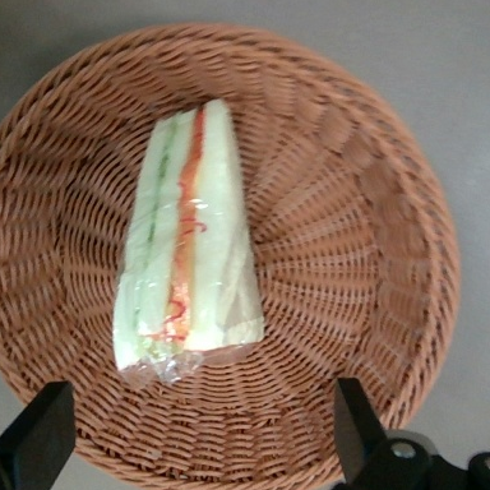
Q1. Up or down relative to the camera picture to get the arm pointing at the round reddish-brown wicker basket @ (369, 169)?
A1. Up.

Q2. What's the planar correction from the current tool axis to the sandwich @ (184, 249)?
A2. Left: 28 mm, up: 30 mm.

Q3. What's the lateral misalignment of the round reddish-brown wicker basket @ (369, 169) relative to the jaws?
A3. Right: 69 mm.

